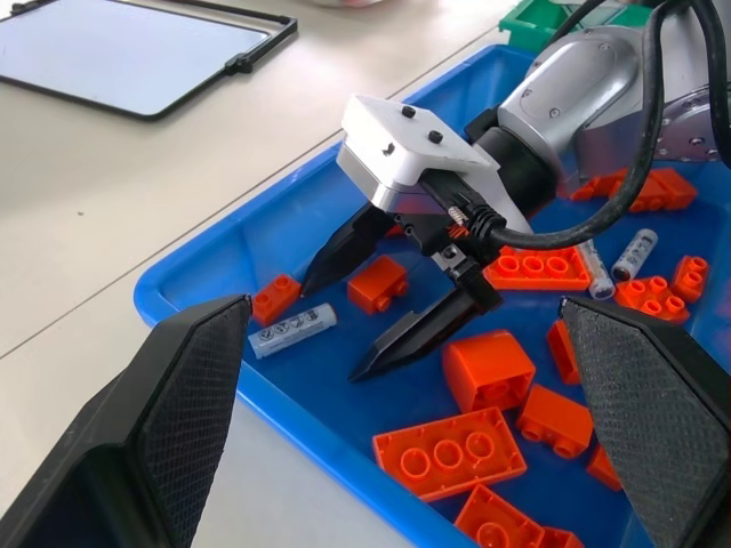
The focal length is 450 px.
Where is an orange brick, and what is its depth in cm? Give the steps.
Pixel: (488, 370)
Opposite edges: (448, 383), (531, 362)
Apparent size = sqrt((531 - 448)**2 + (383 - 362)**2) = 86 px
Actual size ~ 3.9 cm
Distance = focal length * actual size / apparent size = 450 * 3.9 / 86 = 20.4 cm
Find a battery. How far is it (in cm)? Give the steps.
Pixel: (288, 331)
Opposite edges: (252, 348), (334, 310)
Apparent size = sqrt((334 - 252)**2 + (348 - 310)**2) = 90 px
Actual size ~ 4.6 cm
Distance = focal length * actual size / apparent size = 450 * 4.6 / 90 = 23.0 cm
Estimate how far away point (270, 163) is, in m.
0.341
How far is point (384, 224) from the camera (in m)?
0.248
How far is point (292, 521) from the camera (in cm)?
18.4
